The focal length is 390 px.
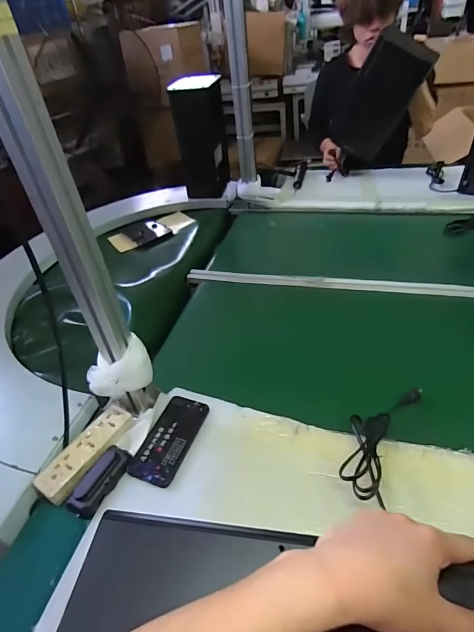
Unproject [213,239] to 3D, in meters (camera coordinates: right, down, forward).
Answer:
(-0.077, -0.251, 1.277)

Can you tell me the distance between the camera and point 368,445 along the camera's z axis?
0.59 meters

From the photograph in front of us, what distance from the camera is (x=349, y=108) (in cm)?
139.2

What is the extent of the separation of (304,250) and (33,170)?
1.03 m

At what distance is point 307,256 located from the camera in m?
1.35

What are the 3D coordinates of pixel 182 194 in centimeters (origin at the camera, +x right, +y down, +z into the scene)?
(-20.9, -47.0, 149.9)

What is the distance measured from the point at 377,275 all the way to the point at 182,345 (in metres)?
0.77

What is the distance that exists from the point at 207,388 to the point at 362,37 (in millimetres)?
1416

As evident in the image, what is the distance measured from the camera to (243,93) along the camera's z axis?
1159 millimetres

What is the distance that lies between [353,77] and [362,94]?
0.06 metres

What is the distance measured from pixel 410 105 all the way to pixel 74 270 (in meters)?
1.50

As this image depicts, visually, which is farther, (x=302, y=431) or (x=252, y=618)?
(x=302, y=431)

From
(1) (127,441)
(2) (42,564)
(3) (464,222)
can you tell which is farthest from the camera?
(3) (464,222)

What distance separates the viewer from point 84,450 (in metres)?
0.63

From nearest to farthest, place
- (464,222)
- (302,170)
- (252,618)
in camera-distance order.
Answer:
1. (252,618)
2. (464,222)
3. (302,170)

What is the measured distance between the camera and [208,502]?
1.827 feet

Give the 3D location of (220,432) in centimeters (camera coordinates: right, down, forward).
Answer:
(-2.6, 19.0, 63.4)

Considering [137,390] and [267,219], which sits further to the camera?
[267,219]

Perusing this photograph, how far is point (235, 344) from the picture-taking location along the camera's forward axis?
0.85 metres

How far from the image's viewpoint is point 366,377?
2.567 feet

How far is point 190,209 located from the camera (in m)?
1.43

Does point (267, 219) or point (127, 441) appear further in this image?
point (267, 219)

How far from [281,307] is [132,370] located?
1.210 ft
